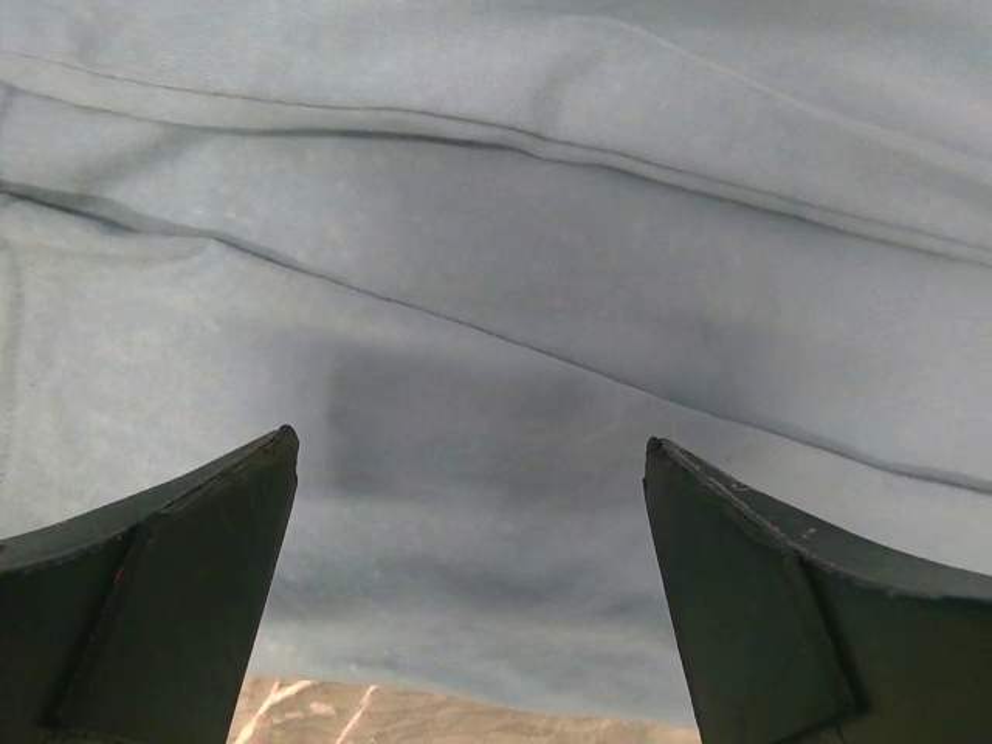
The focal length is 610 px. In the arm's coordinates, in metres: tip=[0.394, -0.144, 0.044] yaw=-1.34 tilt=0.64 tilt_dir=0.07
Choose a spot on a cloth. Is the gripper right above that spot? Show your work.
Cloth: at (484, 244)
Where the gripper would land: (462, 410)
Offset right in the picture ~ 0.006 m
Offset up in the picture ~ 0.048 m
Picture right, in the arm's axes = (cos(yaw), sin(yaw)) = (cos(-1.34), sin(-1.34)) = (0.229, -0.973)
Picture up, in the arm's axes = (-sin(yaw), cos(yaw)) = (0.973, 0.229)
Move = offset right * picture right + offset up * picture up = 0.006 * (0.229, -0.973) + 0.048 * (0.973, 0.229) = (0.048, 0.005) m
Target = tip + move = (0.394, -0.144) + (0.048, 0.005) = (0.442, -0.139) m
Length of the move = sqrt(0.048**2 + 0.005**2) = 0.048 m
Lined up (within 0.02 m)? 0.048 >= 0.02, so no
